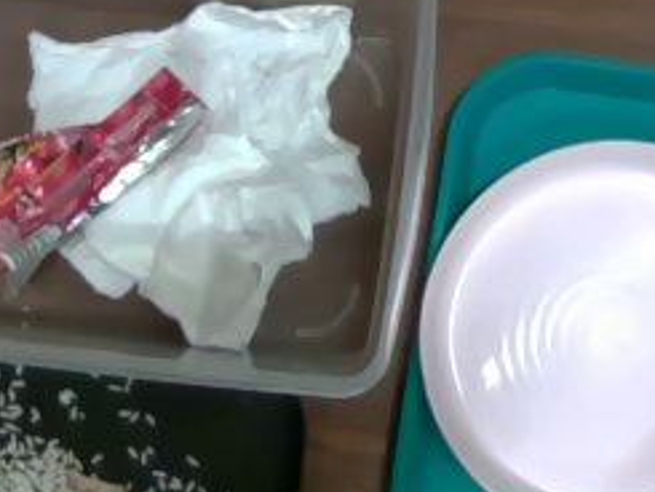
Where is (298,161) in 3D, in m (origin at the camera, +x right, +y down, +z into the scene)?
(-0.013, -0.040, 0.422)

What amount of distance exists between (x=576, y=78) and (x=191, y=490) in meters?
0.276

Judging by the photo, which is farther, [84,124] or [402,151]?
[84,124]

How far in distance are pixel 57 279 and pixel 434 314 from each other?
0.621ft

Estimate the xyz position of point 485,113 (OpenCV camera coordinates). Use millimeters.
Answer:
(79, -65, 428)

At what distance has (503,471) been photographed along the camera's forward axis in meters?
0.404

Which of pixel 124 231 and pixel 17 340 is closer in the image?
pixel 17 340

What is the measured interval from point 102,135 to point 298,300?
0.396 feet

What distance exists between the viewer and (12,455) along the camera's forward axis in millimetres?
437

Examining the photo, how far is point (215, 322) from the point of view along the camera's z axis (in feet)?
1.344

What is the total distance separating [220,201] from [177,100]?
0.052 m

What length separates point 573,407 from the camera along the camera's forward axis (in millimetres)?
410

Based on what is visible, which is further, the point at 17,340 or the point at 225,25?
the point at 225,25

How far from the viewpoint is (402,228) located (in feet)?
1.102

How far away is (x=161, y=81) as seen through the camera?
397 millimetres

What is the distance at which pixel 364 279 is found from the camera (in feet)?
1.415

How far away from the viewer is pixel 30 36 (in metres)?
0.446

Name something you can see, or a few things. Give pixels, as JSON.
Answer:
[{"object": "clear tub", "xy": [407, 167]}]
